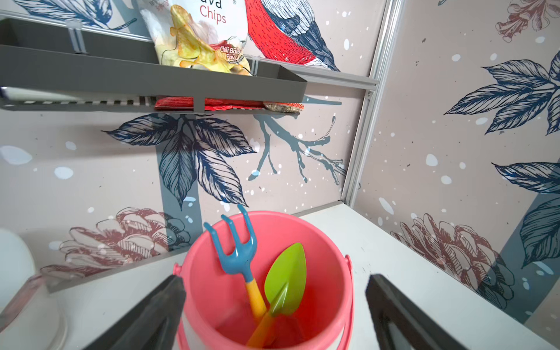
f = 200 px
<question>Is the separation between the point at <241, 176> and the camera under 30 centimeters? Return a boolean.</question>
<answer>false</answer>
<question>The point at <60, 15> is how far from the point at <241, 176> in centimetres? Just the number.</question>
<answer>43.1</answer>
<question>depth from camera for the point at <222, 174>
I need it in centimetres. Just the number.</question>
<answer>54.4</answer>
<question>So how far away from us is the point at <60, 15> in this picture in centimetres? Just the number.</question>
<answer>30.3</answer>
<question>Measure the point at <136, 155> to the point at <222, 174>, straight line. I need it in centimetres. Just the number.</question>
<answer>19.9</answer>
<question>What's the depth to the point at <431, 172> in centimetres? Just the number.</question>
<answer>57.7</answer>
